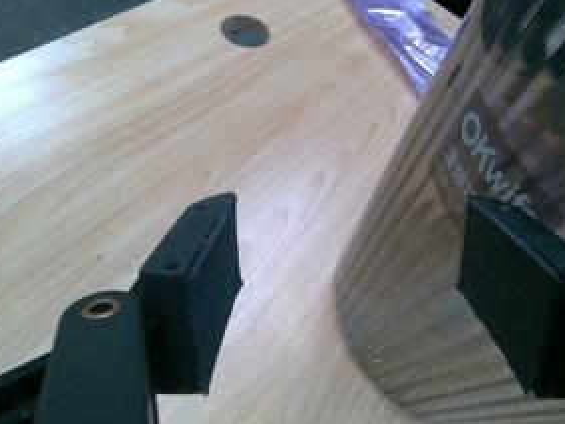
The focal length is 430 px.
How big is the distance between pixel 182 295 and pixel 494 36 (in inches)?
4.48

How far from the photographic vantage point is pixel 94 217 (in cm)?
30.2

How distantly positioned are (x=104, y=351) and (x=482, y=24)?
13.4cm

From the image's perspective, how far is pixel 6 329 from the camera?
0.846ft

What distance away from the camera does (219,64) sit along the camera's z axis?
40.1 cm

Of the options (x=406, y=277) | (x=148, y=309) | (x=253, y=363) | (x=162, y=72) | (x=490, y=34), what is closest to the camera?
(x=148, y=309)

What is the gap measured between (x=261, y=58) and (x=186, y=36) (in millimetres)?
74

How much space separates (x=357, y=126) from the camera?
39.2cm

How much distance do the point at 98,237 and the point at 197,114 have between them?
132 millimetres

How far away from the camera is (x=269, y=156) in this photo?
0.356 metres

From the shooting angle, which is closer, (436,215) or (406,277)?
(436,215)

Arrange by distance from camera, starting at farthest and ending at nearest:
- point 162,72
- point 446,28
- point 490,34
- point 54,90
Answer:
point 446,28, point 162,72, point 54,90, point 490,34

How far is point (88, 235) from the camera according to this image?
0.968ft

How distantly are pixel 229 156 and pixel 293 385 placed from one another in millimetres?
179

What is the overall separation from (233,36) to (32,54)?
0.573 feet

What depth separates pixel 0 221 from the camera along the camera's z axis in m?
0.290

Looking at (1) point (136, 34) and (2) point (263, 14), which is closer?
(1) point (136, 34)

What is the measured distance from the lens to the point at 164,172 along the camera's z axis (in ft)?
1.085

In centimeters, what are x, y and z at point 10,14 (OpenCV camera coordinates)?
(-78.7, -57.4, 129.2)

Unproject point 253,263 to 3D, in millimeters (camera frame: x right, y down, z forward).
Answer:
(-20, 36, 305)

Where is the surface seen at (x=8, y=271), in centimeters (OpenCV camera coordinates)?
(-16.6, 3.6, 27.5)

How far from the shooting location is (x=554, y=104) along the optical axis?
106mm
